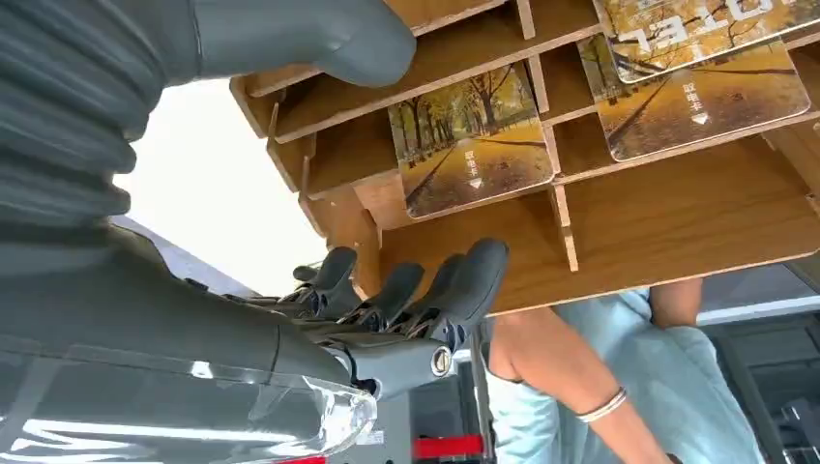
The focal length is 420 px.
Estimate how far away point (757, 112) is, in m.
0.12
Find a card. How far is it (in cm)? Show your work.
Pixel: (468, 135)
Edge pixels: (398, 160), (539, 121)
Size in the image = √((539 - 398)² + (160 - 121)²) = 146 px
Actual size ≈ 5.3 cm
Depth = focal length · actual size / size in the image = 420 · 5.3 / 146 = 15.2 cm
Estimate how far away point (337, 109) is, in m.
0.15
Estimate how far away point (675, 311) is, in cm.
73.7
